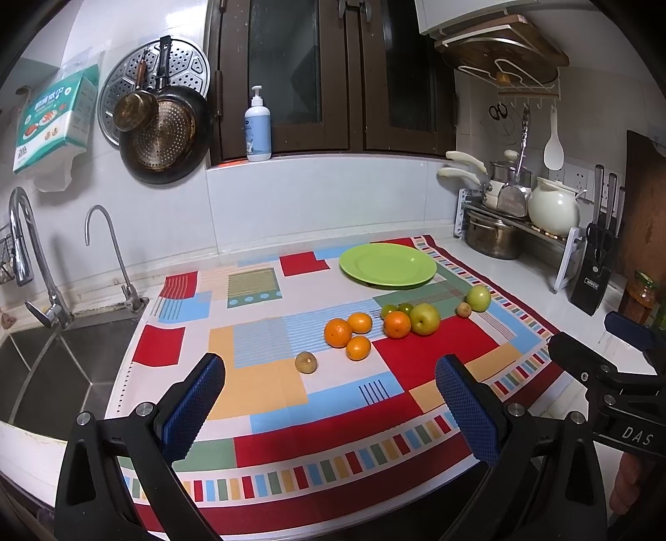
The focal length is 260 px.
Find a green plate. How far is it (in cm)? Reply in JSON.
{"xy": [394, 265], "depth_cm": 58.0}
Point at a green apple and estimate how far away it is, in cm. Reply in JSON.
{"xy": [424, 316], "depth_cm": 35.2}
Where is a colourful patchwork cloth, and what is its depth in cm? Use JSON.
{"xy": [292, 453], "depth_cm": 21.5}
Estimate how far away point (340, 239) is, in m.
0.656
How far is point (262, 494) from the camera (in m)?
0.172
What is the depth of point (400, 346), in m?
0.355
